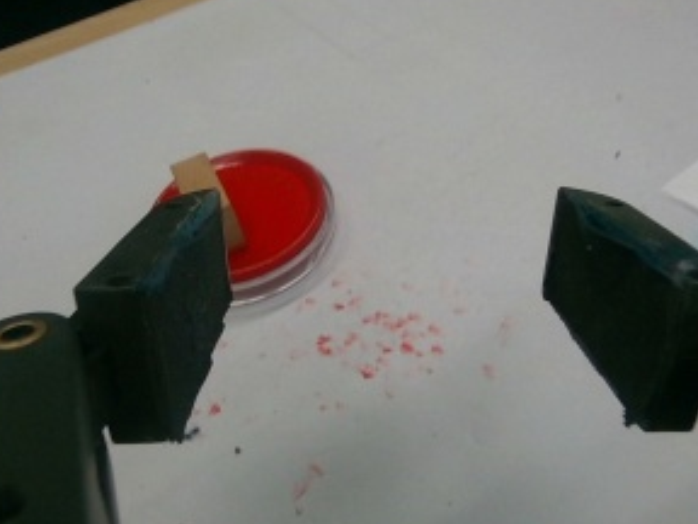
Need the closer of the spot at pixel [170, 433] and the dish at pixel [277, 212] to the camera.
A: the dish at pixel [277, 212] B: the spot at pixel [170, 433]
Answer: B: the spot at pixel [170, 433]
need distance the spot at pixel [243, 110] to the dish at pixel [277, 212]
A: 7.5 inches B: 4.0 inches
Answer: B: 4.0 inches
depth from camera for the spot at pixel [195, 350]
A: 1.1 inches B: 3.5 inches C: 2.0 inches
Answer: B: 3.5 inches
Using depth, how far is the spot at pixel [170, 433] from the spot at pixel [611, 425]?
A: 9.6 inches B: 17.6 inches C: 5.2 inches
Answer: C: 5.2 inches
